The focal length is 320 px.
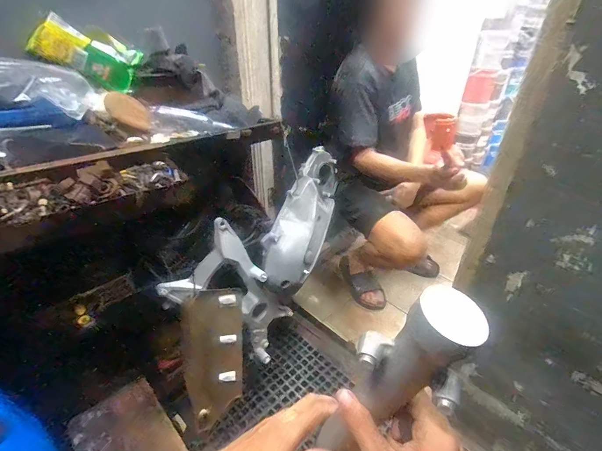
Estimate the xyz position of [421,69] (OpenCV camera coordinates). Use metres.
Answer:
(0.730, -0.942, 1.927)

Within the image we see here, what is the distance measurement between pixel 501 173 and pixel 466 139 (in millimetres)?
1683

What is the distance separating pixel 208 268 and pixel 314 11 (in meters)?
0.80

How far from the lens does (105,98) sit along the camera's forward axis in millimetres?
674

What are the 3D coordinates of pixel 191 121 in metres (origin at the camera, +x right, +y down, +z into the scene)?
(-0.232, -0.219, 0.673)

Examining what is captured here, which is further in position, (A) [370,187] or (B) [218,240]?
(A) [370,187]

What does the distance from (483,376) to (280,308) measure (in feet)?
1.72

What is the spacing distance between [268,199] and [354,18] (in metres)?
0.64

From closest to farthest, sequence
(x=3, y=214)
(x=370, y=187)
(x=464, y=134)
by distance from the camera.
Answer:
(x=3, y=214) → (x=370, y=187) → (x=464, y=134)

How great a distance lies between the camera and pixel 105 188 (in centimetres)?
48.7

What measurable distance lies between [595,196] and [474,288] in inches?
10.14

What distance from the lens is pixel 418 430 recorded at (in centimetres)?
25.4

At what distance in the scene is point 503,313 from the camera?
62.4 centimetres

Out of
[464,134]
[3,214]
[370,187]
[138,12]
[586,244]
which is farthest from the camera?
[464,134]

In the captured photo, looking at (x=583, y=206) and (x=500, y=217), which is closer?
(x=583, y=206)

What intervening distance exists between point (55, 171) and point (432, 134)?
1.42 meters

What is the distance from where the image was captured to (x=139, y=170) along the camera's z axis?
0.57 metres

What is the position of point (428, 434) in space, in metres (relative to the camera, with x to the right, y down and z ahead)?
(0.098, 0.161, 0.245)

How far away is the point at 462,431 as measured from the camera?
75.7 centimetres

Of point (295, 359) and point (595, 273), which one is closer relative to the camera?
point (595, 273)

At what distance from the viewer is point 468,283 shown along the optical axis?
0.65m

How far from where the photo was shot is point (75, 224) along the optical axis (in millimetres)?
479

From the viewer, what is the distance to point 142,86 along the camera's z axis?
0.74m
